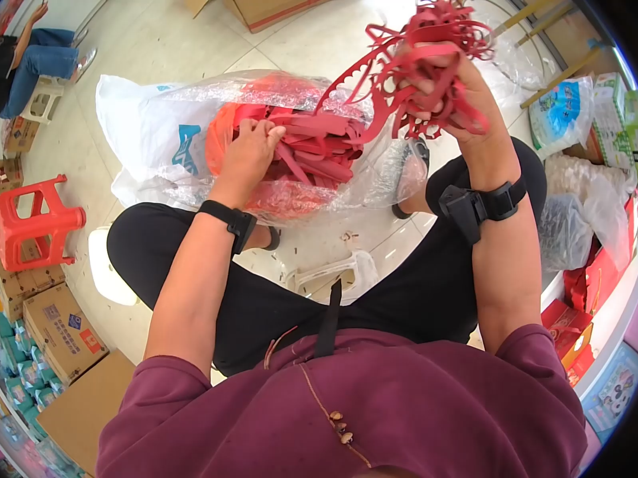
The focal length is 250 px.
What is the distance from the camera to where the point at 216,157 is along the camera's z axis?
0.469 m

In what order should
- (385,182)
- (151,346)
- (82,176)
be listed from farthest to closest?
(82,176)
(385,182)
(151,346)

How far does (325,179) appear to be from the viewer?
48.6cm

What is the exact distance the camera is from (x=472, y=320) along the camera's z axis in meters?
0.297

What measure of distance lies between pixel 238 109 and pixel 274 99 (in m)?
0.159

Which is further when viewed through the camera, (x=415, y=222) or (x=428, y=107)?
(x=415, y=222)

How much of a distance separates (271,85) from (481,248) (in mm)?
371

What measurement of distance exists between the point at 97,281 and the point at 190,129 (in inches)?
22.37

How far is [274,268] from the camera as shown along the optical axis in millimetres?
793

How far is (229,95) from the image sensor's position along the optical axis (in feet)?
1.001

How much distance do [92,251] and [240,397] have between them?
2.350ft

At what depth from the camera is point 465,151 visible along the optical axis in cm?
22.5

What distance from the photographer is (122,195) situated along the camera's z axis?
0.384 meters

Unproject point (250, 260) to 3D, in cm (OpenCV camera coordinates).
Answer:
(-22.5, 7.3, 78.7)

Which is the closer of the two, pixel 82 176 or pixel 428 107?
pixel 428 107

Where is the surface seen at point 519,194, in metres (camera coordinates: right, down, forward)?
(0.219, -0.046, 0.195)

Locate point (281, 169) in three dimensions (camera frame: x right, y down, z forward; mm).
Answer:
(-70, -133, 450)

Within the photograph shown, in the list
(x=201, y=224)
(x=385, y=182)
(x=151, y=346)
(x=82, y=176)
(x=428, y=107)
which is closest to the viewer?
(x=428, y=107)

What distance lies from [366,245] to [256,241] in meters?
0.339

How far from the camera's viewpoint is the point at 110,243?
0.974ft

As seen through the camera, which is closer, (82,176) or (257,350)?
(257,350)

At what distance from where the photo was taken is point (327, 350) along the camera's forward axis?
0.954ft

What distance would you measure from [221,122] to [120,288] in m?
0.552
